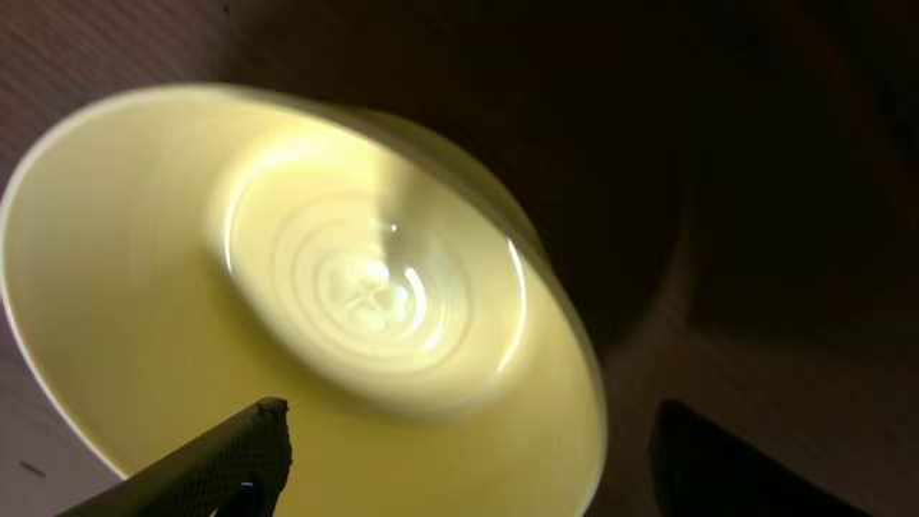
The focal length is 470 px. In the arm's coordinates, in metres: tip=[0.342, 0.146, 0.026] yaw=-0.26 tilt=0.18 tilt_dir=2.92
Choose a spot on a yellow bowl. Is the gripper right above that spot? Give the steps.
Yellow bowl: at (158, 343)
Where the gripper would land: (481, 332)
Offset right in the picture ~ -0.082 m
Offset up in the picture ~ -0.002 m
Picture right, in the arm's axes = (cos(yaw), sin(yaw)) = (cos(-0.26), sin(-0.26)) = (0.966, -0.257)
Picture up, in the arm's axes = (-sin(yaw), cos(yaw)) = (0.257, 0.966)
Move = offset right * picture right + offset up * picture up = -0.082 * (0.966, -0.257) + (-0.002) * (0.257, 0.966) = (-0.080, 0.019) m
New position = tip + move = (0.342, 0.146) + (-0.080, 0.019) = (0.262, 0.165) m
Distance to move = sqrt((-0.080)**2 + 0.019**2) = 0.082 m
Lined up (within 0.02 m)? 0.082 >= 0.02, so no
